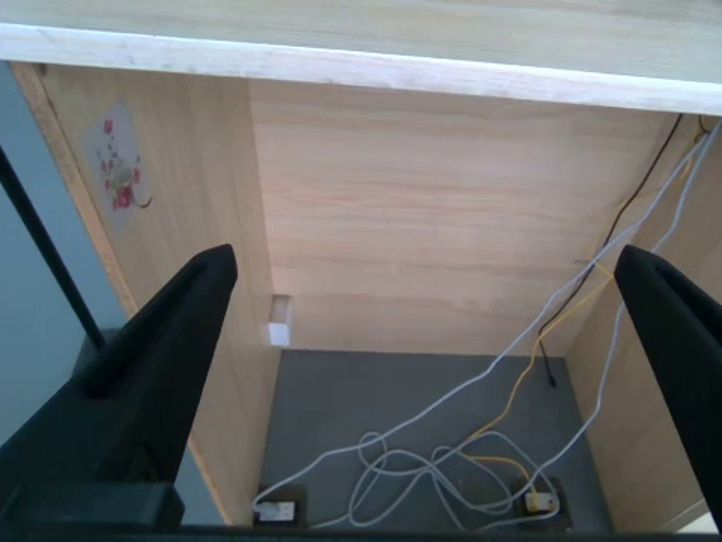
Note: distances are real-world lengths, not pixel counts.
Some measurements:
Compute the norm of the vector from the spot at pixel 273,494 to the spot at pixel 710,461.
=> 1016 millimetres
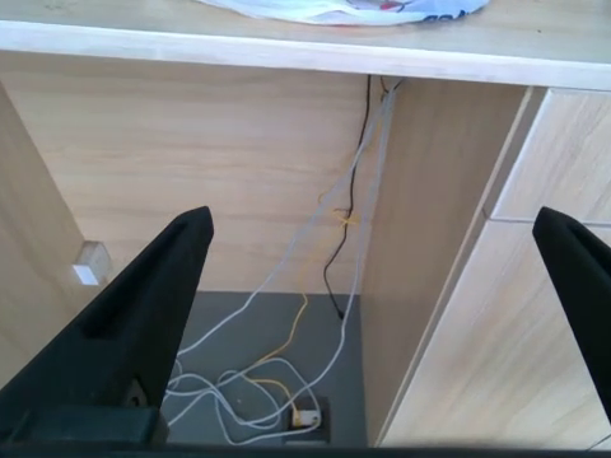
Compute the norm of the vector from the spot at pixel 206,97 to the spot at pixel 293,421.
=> 747 millimetres
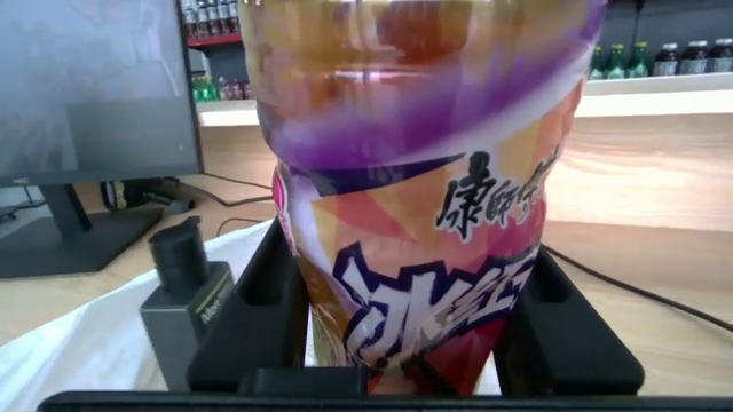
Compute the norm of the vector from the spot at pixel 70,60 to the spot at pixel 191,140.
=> 172 millimetres
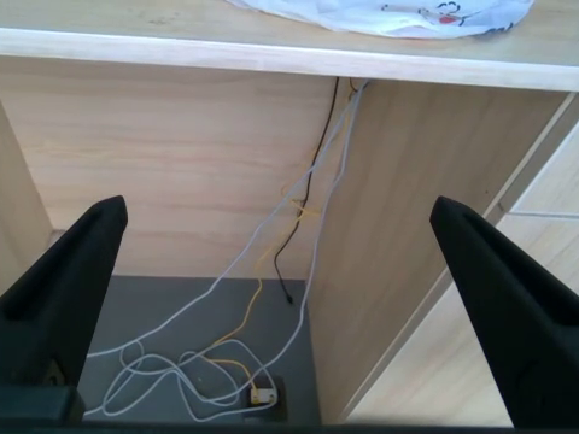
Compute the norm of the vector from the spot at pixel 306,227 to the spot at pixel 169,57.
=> 812 millimetres
